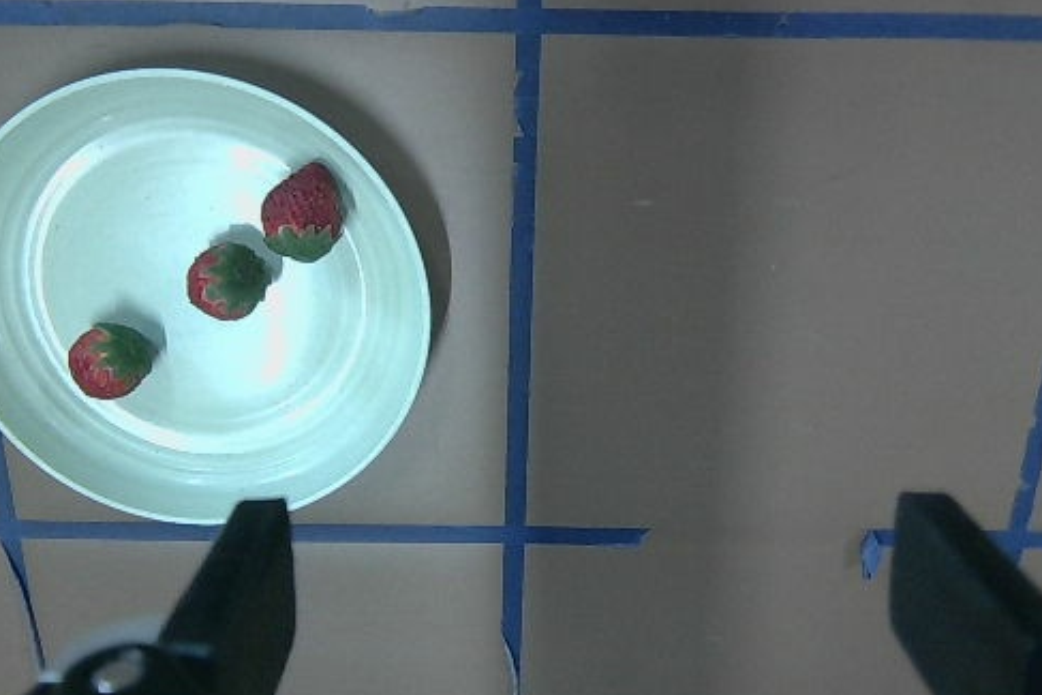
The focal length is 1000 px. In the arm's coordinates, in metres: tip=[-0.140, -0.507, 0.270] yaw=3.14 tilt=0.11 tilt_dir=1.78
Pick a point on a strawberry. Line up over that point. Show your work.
Strawberry: at (302, 212)
Spot straight below the gripper: (543, 175)
Error right in the picture ≈ -0.093 m
Error up in the picture ≈ -0.005 m
Picture right, in the arm's axes = (cos(yaw), sin(yaw)) = (cos(3.14), sin(3.14)) = (-1.000, 0.002)
Picture up, in the arm's axes = (-sin(yaw), cos(yaw)) = (-0.002, -1.000)
Move = error right × picture right + error up × picture up = -0.093 × (-1.000, 0.002) + (-0.005) × (-0.002, -1.000) = (0.093, 0.005) m
New position = tip + move = (-0.140, -0.507) + (0.093, 0.005) = (-0.047, -0.502) m
Length of the move = √(0.093² + 0.005²) = 0.093 m
Lined up to begin with (within 0.02 m)? 0.093 ≥ 0.02, so no
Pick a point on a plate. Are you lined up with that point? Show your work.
Plate: at (88, 202)
Spot straight below the gripper: (543, 175)
Error right in the picture ≈ -0.187 m
Error up in the picture ≈ -0.006 m
Picture right, in the arm's axes = (cos(yaw), sin(yaw)) = (cos(3.14), sin(3.14)) = (-1.000, 0.002)
Picture up, in the arm's axes = (-sin(yaw), cos(yaw)) = (-0.002, -1.000)
Move = error right × picture right + error up × picture up = -0.187 × (-1.000, 0.002) + (-0.006) × (-0.002, -1.000) = (0.187, 0.006) m
New position = tip + move = (-0.140, -0.507) + (0.187, 0.006) = (0.047, -0.501) m
Length of the move = √(0.187² + 0.006²) = 0.187 m
Lined up (within 0.02 m)? 0.187 ≥ 0.02, so no
